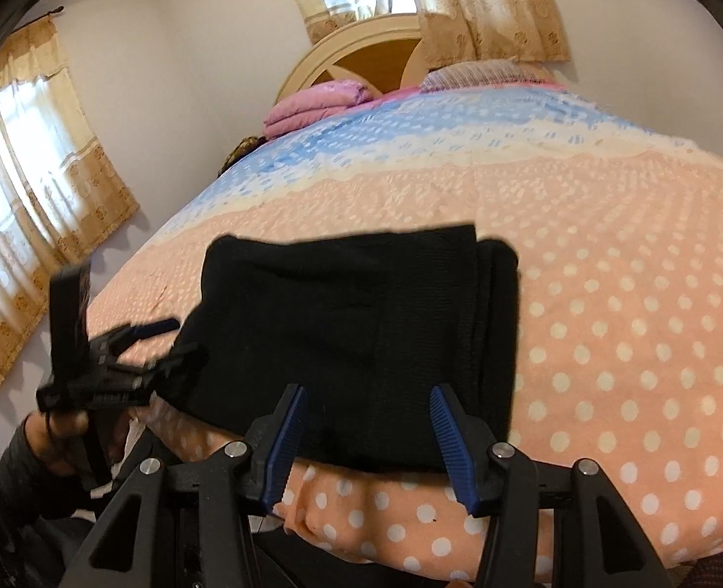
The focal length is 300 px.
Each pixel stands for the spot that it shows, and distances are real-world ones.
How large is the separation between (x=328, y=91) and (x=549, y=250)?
1.599 meters

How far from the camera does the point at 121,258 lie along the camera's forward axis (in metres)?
1.442

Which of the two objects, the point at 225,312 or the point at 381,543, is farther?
the point at 225,312

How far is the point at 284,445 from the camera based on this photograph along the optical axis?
8.2cm

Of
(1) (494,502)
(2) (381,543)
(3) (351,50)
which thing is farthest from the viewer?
(3) (351,50)

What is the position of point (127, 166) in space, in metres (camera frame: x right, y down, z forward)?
(-1.509, -0.852, 1.405)

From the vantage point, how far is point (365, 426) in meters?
0.136

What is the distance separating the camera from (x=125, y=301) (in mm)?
512

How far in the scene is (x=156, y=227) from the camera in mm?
1678

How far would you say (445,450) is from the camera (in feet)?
0.291

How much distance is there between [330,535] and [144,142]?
2323mm

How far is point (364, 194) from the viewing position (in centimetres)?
39.4

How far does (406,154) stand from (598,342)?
0.462m

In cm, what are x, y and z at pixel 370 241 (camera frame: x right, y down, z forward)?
(0.6, -3.4, 19.8)

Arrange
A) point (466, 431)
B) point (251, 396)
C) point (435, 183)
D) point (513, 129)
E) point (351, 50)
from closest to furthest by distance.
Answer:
point (466, 431), point (251, 396), point (435, 183), point (513, 129), point (351, 50)

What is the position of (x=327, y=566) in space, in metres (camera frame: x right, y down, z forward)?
(-0.024, 0.177, 0.138)

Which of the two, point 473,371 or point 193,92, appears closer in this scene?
point 473,371

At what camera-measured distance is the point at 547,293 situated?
15.8 centimetres

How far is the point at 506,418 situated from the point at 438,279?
3.20 inches

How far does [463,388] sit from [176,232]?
0.877 metres

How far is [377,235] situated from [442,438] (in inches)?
5.40

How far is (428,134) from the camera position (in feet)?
1.851

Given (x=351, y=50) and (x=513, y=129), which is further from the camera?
(x=351, y=50)
